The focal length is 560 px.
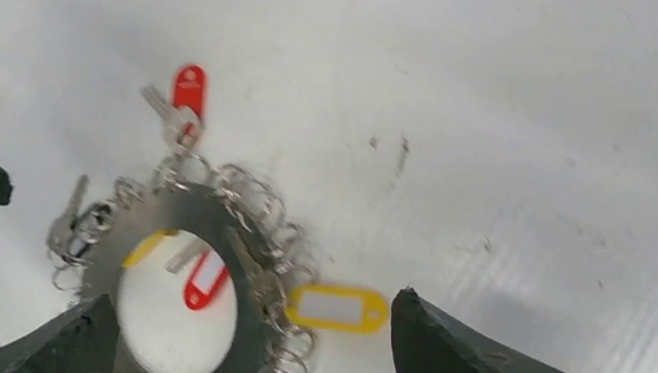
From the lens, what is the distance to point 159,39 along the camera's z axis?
1.119 ft

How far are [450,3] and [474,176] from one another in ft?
0.273

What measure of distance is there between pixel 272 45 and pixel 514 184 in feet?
0.477

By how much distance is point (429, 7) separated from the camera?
280 mm

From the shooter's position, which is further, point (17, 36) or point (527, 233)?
point (17, 36)

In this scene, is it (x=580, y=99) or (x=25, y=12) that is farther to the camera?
(x=25, y=12)

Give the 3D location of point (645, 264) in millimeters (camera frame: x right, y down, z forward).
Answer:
(121, 31, 230)

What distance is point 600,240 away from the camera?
0.777 ft

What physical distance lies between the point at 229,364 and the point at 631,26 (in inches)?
9.27

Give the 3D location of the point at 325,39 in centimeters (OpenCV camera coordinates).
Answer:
(-0.3, -7.5, 29.8)

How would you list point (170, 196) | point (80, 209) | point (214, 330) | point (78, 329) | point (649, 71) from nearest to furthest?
1. point (78, 329)
2. point (649, 71)
3. point (214, 330)
4. point (170, 196)
5. point (80, 209)

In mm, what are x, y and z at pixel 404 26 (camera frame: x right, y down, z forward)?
(35, -76, 283)

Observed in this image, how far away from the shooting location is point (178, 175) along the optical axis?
0.319 meters

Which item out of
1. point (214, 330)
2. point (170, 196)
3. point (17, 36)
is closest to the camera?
point (214, 330)

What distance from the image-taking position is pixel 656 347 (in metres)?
0.223

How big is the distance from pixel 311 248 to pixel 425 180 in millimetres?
64

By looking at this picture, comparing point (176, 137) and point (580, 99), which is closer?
point (580, 99)

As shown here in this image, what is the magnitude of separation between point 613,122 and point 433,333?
16.7 centimetres

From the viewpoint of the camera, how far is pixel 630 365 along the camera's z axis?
22.4cm

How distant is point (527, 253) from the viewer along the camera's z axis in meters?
0.245

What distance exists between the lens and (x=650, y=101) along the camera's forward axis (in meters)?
0.240

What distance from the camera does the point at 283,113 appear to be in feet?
0.985
